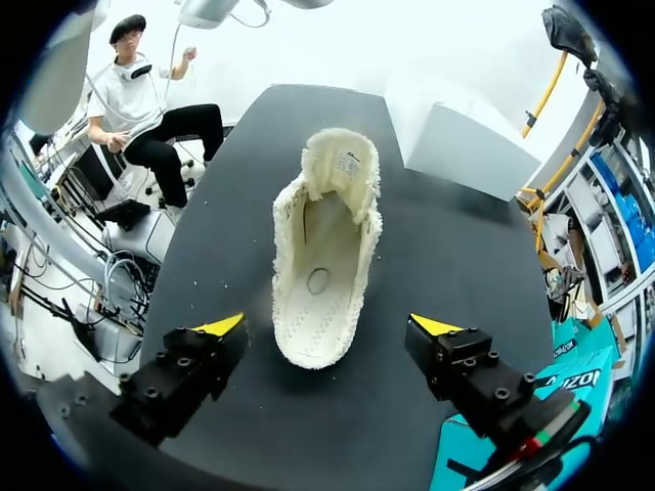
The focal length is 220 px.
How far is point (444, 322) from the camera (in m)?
0.225
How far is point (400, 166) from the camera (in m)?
0.360
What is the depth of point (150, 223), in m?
0.700
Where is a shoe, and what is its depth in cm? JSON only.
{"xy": [322, 256], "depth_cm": 23.1}
